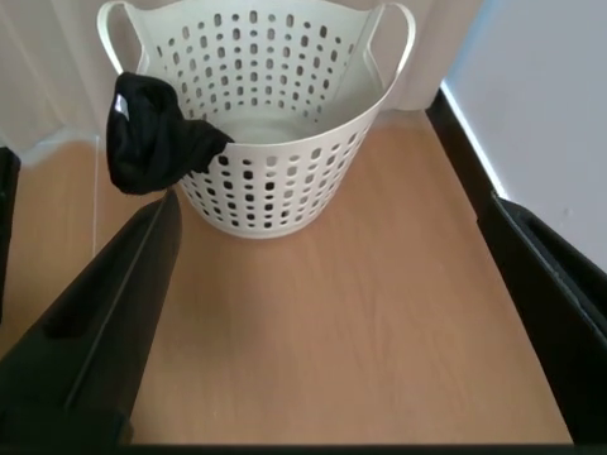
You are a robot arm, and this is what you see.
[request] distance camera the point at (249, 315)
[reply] 763 mm
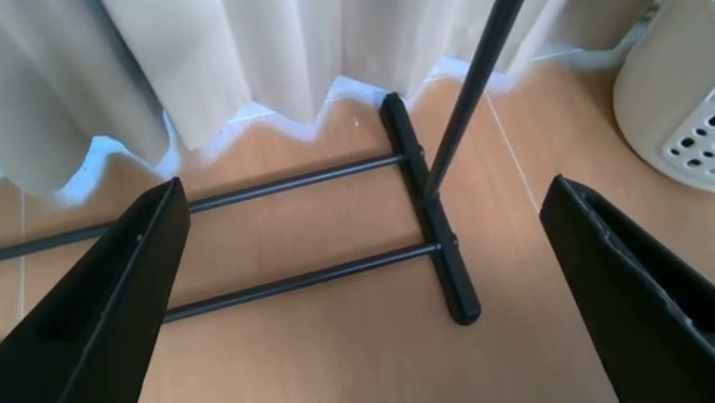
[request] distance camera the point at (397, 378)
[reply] 697 mm
